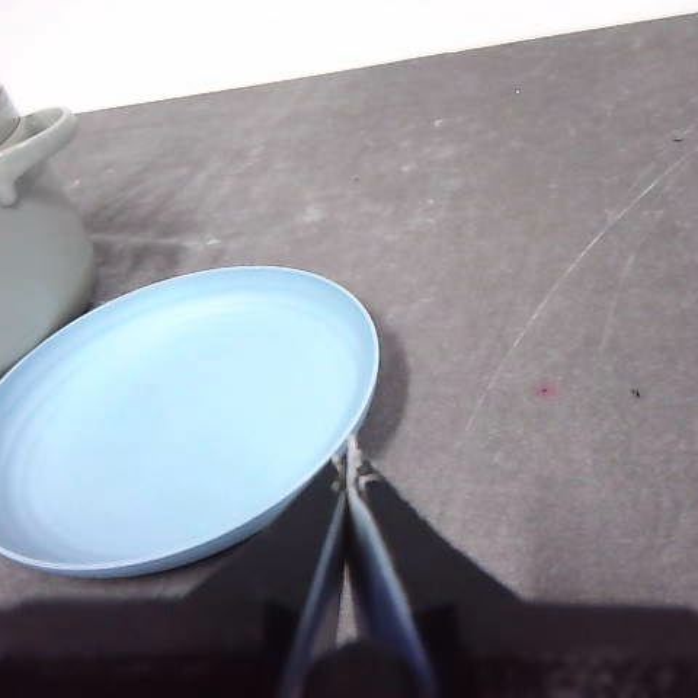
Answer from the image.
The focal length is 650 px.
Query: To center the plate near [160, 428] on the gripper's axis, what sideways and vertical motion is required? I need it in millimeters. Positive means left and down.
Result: 90, 78
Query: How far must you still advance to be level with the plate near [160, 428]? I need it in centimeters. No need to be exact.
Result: 16
